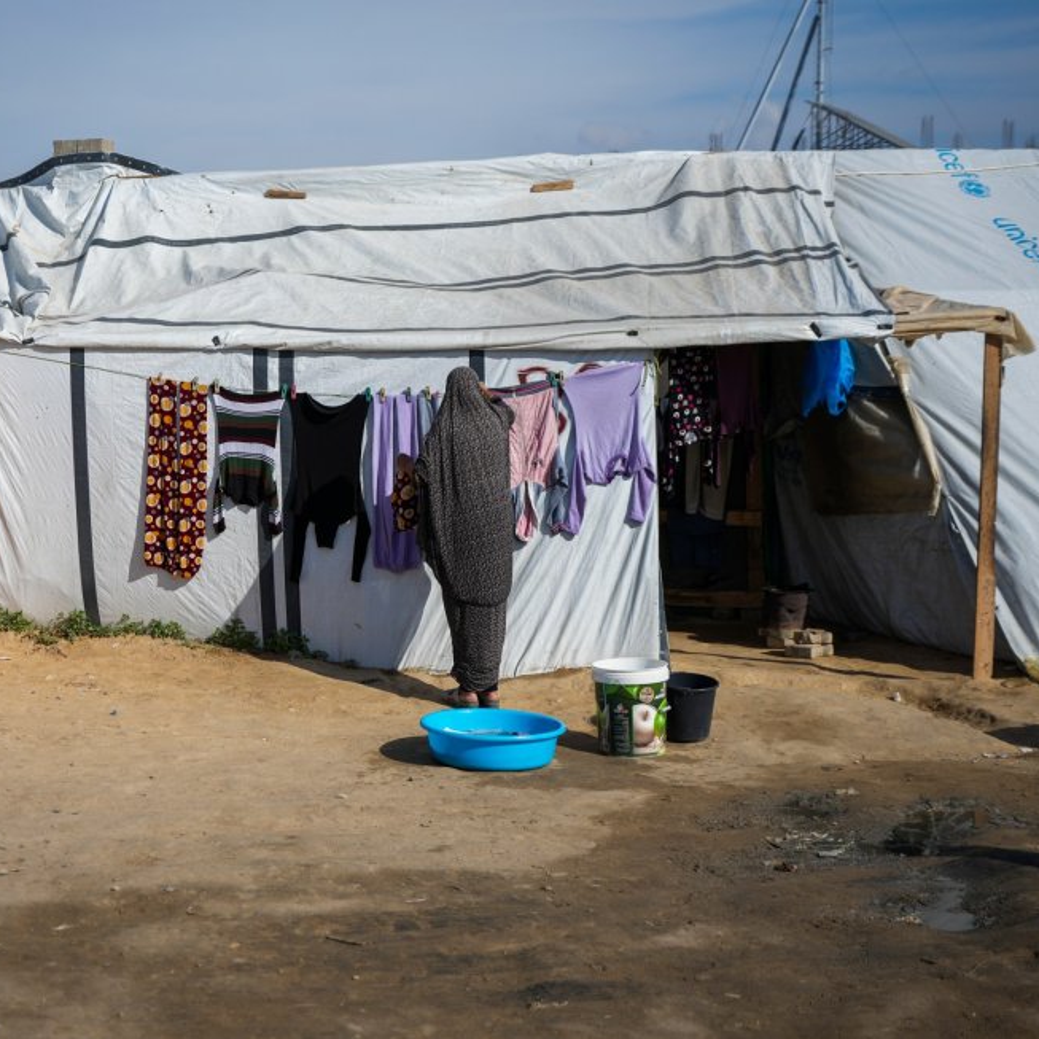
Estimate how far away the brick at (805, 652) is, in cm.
850.8
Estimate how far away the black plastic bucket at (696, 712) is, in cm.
669.9
